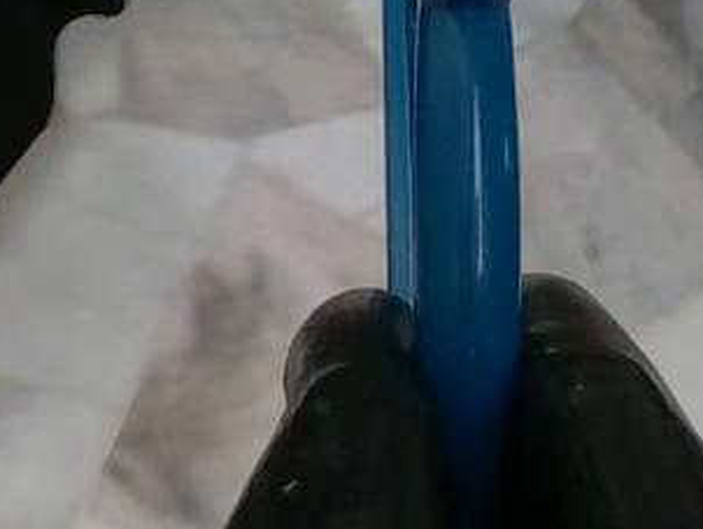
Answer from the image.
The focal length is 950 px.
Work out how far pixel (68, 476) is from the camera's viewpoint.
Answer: about 30.2 inches
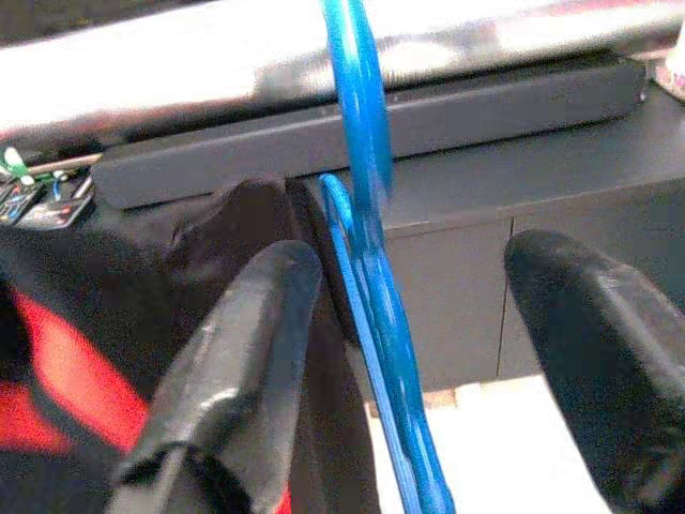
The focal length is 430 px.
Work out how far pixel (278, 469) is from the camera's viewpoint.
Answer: about 2.4 inches
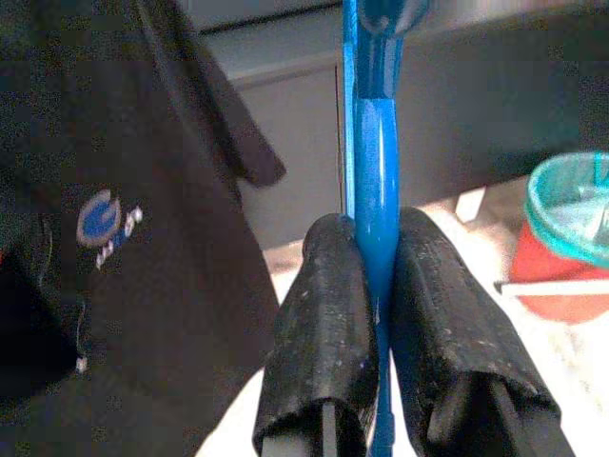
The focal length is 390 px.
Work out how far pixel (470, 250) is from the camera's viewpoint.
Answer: about 36.2 inches
